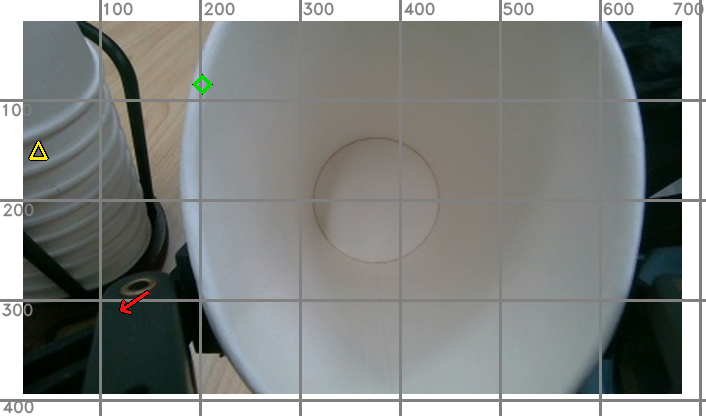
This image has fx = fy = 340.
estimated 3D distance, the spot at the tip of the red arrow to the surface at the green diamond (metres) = 0.045
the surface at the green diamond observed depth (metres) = 0.067
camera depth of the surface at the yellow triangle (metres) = 0.122
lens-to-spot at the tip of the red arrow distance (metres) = 0.060
